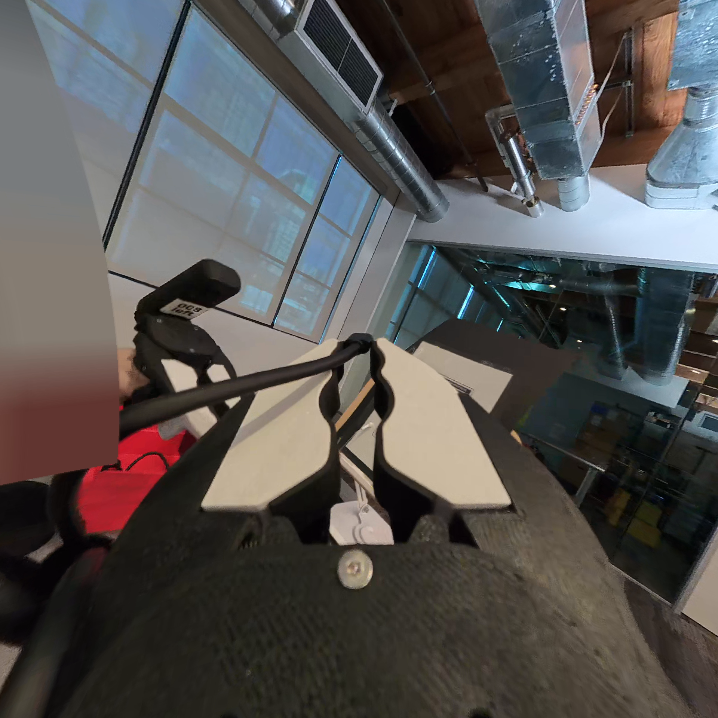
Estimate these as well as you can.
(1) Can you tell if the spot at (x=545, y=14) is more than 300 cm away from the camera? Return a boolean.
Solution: false
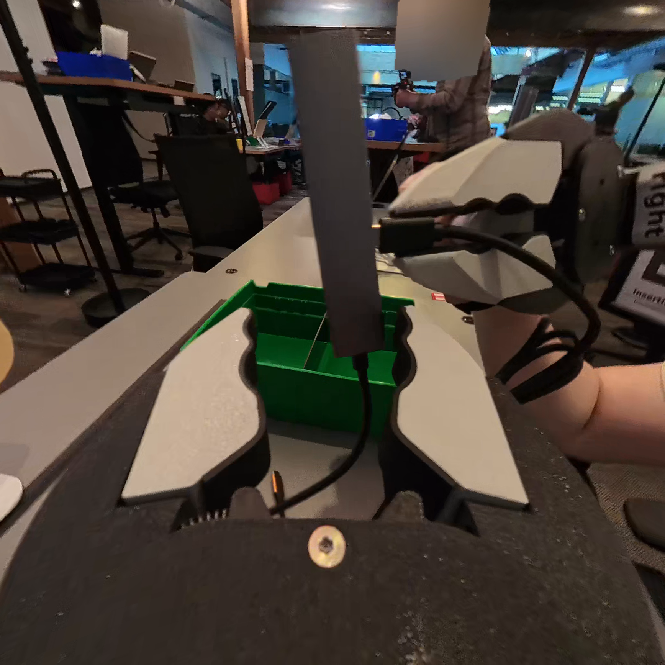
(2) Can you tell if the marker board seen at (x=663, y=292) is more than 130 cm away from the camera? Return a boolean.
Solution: false
